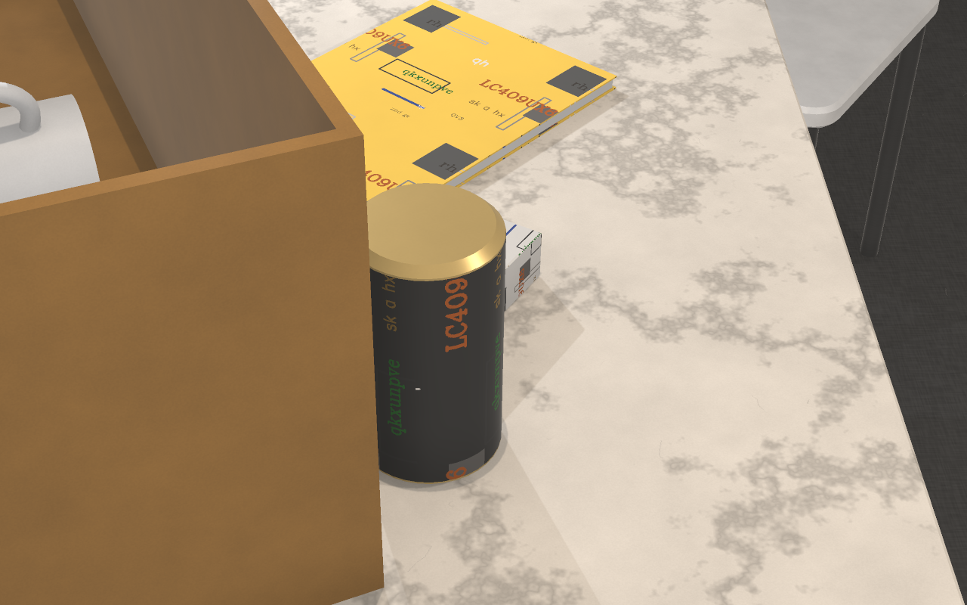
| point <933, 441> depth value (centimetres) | 207.2 |
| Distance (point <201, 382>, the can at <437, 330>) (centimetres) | 12.2 |
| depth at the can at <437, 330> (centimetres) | 61.9 |
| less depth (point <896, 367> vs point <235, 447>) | point <235, 447> |
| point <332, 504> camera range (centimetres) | 59.0 |
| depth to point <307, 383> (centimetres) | 54.8 |
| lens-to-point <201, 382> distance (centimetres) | 52.7 |
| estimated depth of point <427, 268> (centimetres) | 60.3 |
